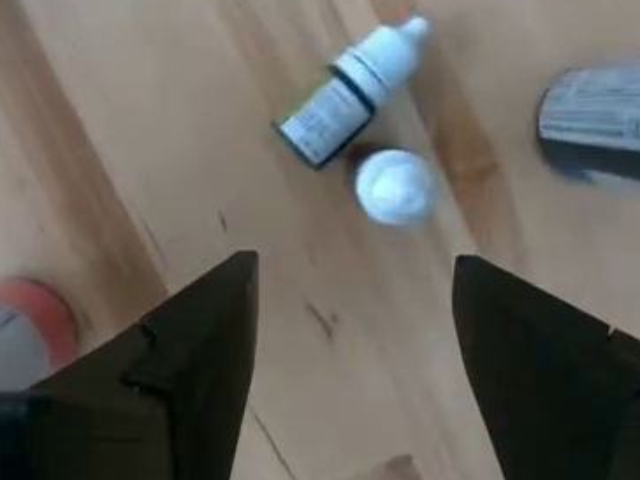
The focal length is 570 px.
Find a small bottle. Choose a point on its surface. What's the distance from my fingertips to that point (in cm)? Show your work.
Where the fingertips would meet: pixel (368, 285), depth ≈ 11.0 cm
Small bottle: pixel (371, 67), depth ≈ 15.0 cm
Forward = object depth - fingertip depth = 15.0 - 11.0 = 4.0 cm
Right of the fingertips ≈ 0.5 cm
Down from the fingertips ≈ -5.0 cm
Distance = √(forward² + right² + down²) = √(4.0² + 0.5² + (-5.0)²) = 6.4 cm
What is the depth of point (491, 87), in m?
0.17
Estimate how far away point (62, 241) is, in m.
0.17
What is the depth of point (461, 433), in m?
0.18
